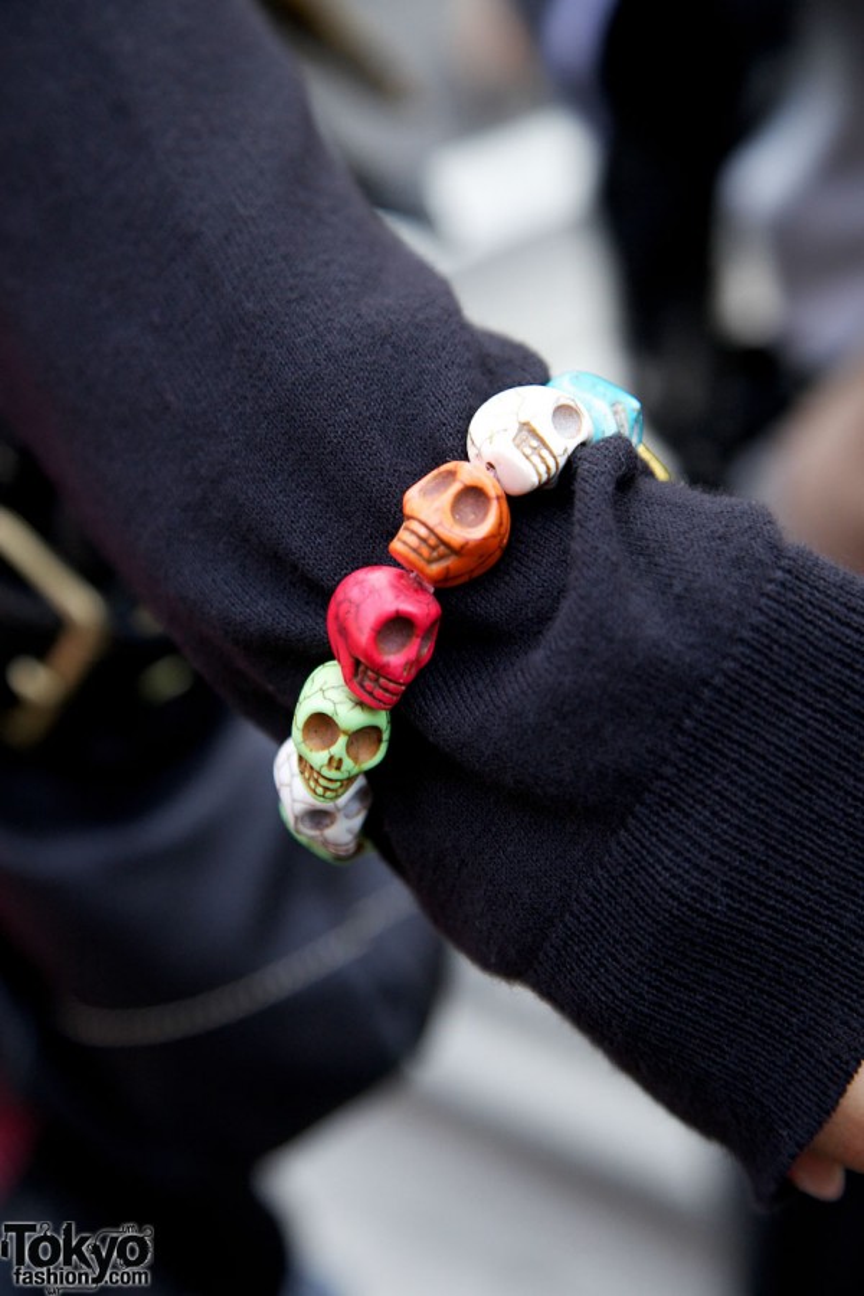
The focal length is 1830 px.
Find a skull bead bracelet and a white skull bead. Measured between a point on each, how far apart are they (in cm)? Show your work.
Skull bead bracelet: at (408, 601), depth ~ 23.1 cm
White skull bead: at (527, 435), depth ~ 23.3 cm
Gap across the image ~ 2.6 cm
Depth gap = 23.3 - 23.1 = 0.2 cm
Straight-line distance = sqrt(gap across the image**2 + depth gap**2) = sqrt(2.6**2 + 0.2**2) = 2.6 cm
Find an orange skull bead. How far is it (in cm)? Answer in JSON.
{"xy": [452, 524], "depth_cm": 23.0}
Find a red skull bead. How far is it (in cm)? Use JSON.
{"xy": [382, 631], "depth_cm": 23.1}
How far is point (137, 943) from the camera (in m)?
0.324
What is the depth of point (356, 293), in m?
0.248
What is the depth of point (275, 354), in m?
0.246
